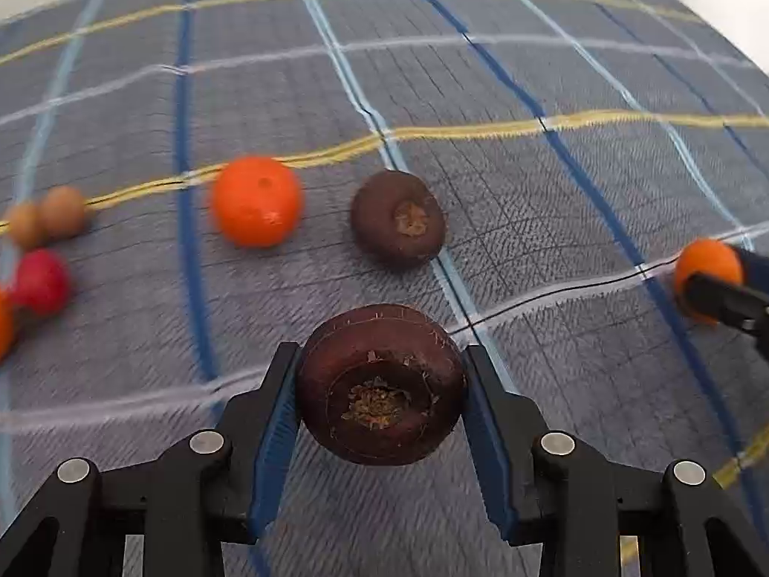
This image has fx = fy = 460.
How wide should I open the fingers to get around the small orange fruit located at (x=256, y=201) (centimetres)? Roughly 3.7 centimeters
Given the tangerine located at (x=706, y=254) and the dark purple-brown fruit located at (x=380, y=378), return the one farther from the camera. The tangerine
